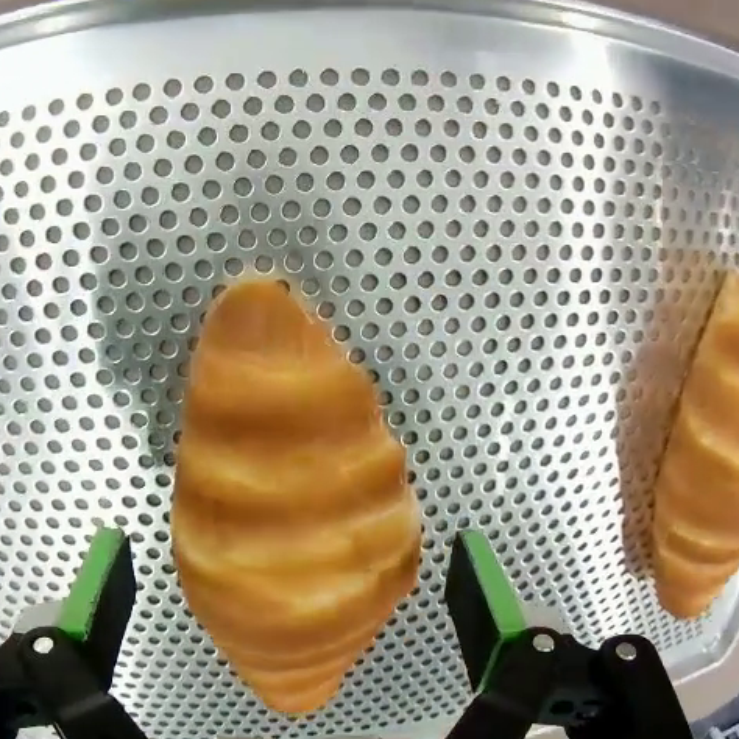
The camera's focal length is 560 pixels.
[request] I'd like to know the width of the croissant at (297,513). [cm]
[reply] 6
